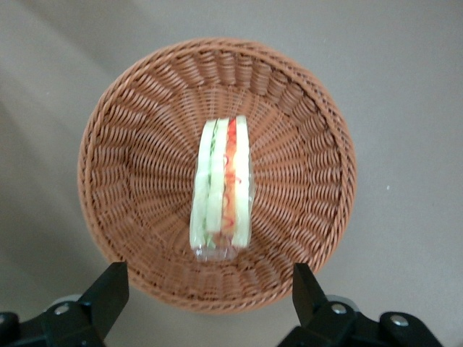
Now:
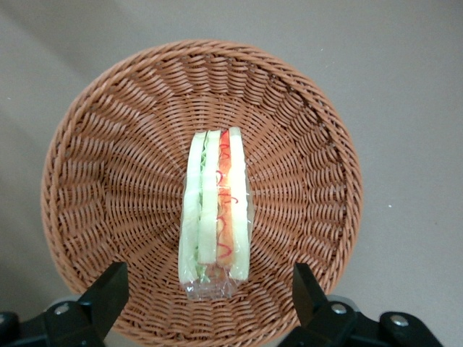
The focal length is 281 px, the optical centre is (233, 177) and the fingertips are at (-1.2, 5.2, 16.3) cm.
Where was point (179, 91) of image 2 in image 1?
[192, 83]
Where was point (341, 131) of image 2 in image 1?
[338, 118]
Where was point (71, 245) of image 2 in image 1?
[103, 218]
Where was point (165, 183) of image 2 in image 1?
[180, 166]
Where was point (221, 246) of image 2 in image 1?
[225, 218]
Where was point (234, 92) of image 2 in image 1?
[241, 84]
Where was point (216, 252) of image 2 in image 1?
[221, 223]
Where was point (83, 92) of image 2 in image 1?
[109, 88]
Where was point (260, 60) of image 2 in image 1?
[263, 55]
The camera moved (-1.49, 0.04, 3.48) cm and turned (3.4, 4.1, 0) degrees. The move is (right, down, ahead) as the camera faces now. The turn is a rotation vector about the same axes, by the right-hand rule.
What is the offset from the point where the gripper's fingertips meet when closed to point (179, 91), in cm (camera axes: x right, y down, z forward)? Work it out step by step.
Same point in image 1: (192, 83)
Lens distortion: small
With the camera's turn undone = (192, 83) rotated by (-3.4, -4.1, 0) degrees = (172, 100)
Shift in y = 100 − 91 = 9 px, too small to triangulate
Depth by eye ≈ 28.7 cm
Right of the camera = (x − centre x) × depth ÷ focal length = (179 − 233) × 28.7 ÷ 281 = -5.5 cm
Down from the camera = (y − centre y) × depth ÷ focal length = (91 − 177) × 28.7 ÷ 281 = -8.8 cm
From the fingertips = (right, down, depth) − fingertips = (-5.5, -8.8, 28.7) − (-1.2, 5.2, 16.3) = (-4.3, -14.0, 12.4) cm
Between the fingers? no
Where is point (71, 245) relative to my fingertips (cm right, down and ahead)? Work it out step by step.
Same point in image 1: (103, 218)
Lens distortion: small
With the camera's turn undone = (103, 218) rotated by (-3.4, -4.1, 0) degrees = (76, 237)
Shift in y = 237 − 245 = -8 px, too small to triangulate
Depth by eye ≈ 26.1 cm
Right of the camera ≈ -15.2 cm
Down from the camera ≈ 6.4 cm
From the fingertips = (right, down, depth) − fingertips = (-15.2, 6.4, 26.1) − (-1.2, 5.2, 16.3) = (-14.0, 1.2, 9.8) cm
Between the fingers? no
